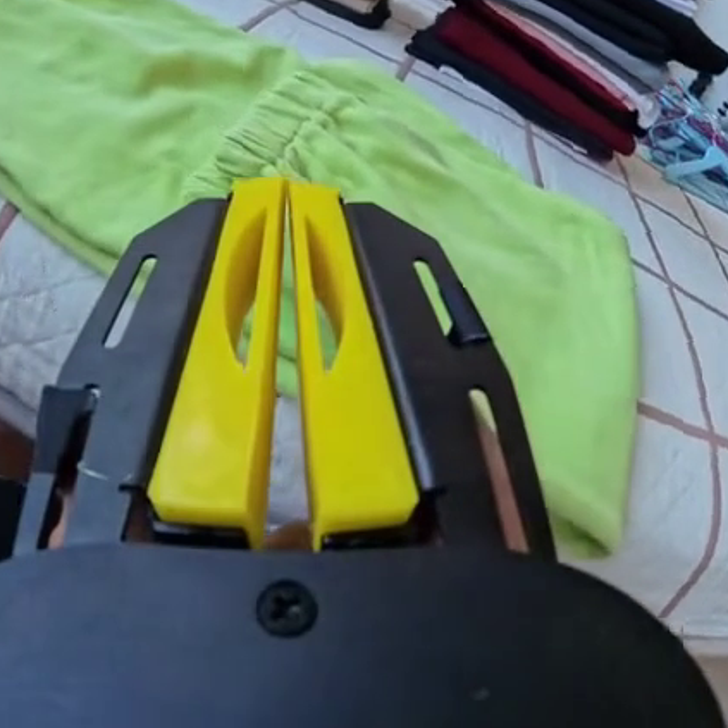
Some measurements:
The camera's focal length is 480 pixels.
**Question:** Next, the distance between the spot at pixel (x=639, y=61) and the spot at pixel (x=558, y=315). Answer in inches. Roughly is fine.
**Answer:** about 17 inches

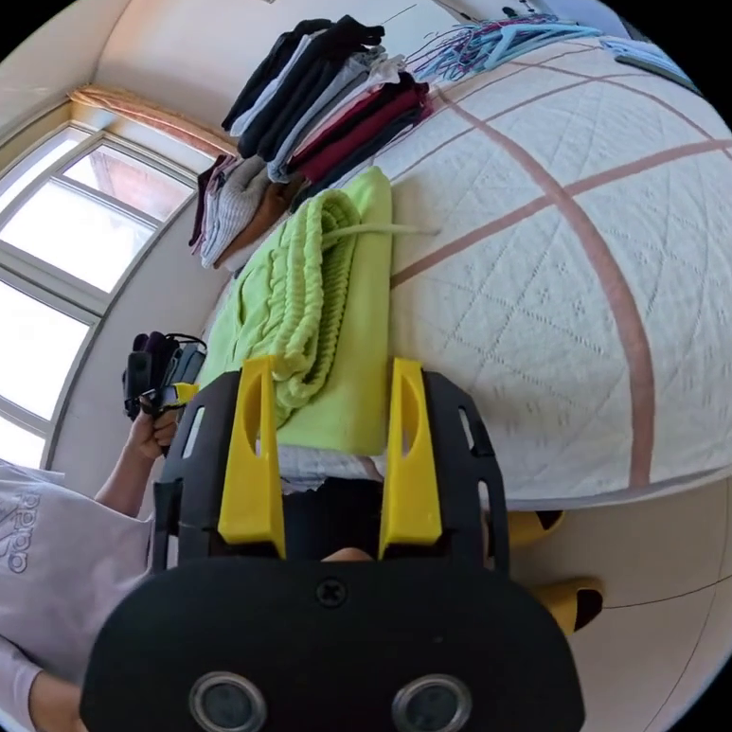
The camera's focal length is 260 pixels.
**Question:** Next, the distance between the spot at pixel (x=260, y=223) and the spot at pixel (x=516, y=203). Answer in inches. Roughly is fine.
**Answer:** about 29 inches

